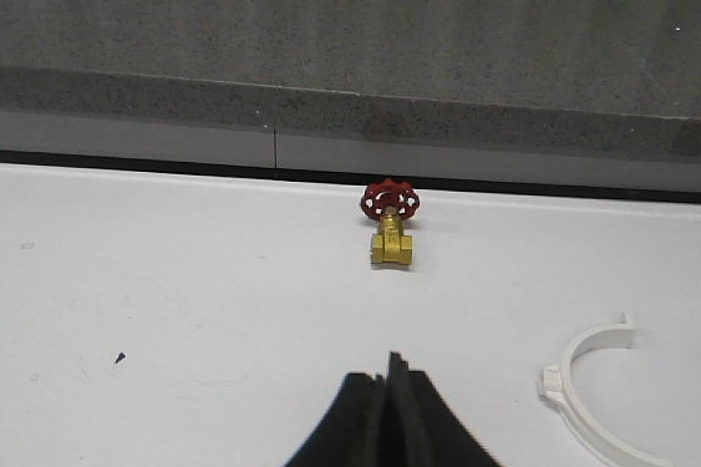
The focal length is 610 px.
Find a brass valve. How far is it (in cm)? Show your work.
Pixel: (389, 202)
Edges: (387, 261), (391, 180)
Size in pixels = √((391 - 387)² + (261 - 180)²) = 81 px
True size ≈ 7.2 cm
Depth = focal length · true size / size in pixels = 610 · 7.2 / 81 = 54.2 cm
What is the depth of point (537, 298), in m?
0.498
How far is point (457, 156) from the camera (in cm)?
58.8
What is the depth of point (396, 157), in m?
0.588
